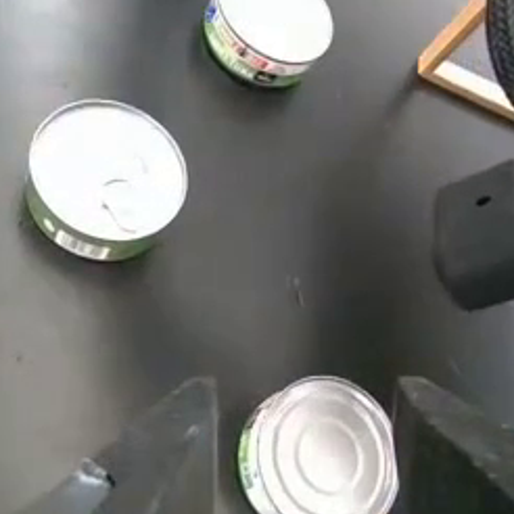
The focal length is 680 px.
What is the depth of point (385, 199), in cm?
48.0
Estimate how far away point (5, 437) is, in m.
0.331
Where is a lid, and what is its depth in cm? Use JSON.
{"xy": [105, 153], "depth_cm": 36.6}
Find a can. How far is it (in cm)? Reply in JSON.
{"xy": [266, 13], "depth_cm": 45.5}
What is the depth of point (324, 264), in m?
0.441
